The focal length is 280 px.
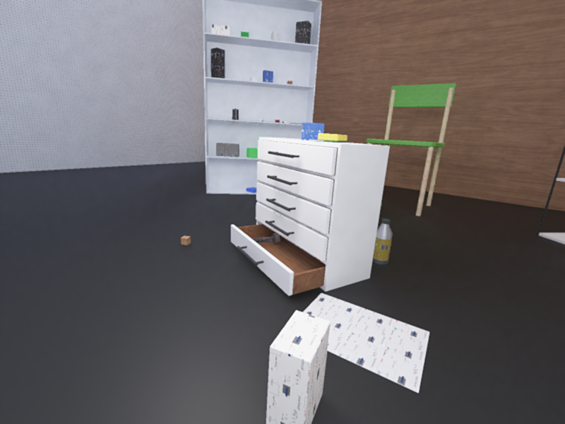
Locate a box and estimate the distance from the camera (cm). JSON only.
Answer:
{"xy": [311, 131], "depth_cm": 99.3}

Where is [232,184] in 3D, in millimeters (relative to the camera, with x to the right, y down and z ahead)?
(-405, -227, 2294)

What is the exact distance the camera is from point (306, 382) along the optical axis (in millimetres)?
400

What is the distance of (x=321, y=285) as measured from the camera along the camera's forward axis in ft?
2.87

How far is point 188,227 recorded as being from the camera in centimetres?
135.6

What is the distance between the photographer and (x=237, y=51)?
2041 mm

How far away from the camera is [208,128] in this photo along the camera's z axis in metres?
2.15

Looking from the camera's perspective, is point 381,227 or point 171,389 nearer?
point 171,389

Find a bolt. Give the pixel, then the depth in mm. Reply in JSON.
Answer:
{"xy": [272, 239], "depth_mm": 1161}

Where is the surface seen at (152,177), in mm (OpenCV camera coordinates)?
(-1217, -320, 2631)

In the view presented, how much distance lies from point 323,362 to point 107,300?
612 mm

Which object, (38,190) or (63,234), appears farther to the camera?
(38,190)

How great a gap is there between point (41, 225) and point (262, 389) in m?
1.32

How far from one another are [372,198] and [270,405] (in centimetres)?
62.4

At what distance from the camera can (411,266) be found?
3.534 ft

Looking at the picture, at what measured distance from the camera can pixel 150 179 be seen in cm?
255.5

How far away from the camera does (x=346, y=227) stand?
33.17 inches

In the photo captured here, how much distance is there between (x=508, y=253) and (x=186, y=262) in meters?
1.38

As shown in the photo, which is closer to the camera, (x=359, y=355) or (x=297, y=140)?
(x=359, y=355)
